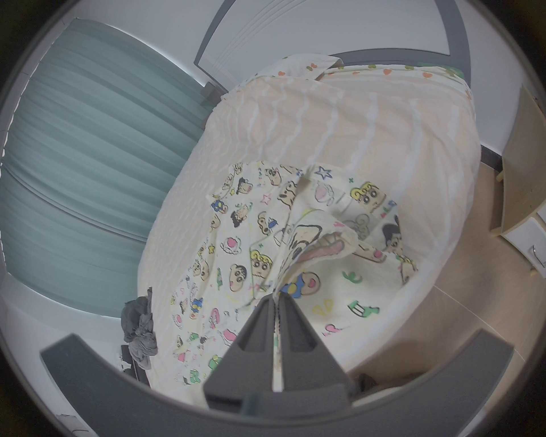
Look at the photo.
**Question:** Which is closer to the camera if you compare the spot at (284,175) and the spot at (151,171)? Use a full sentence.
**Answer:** Measured from the camera, the closer of the spot at (284,175) and the spot at (151,171) is the spot at (284,175).

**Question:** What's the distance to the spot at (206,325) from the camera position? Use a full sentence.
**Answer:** The picture puts the spot at (206,325) at a depth of 26.6cm.

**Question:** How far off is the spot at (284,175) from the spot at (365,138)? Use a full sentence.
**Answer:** The spot at (284,175) lies at a distance from the spot at (365,138) of about 15.3cm.

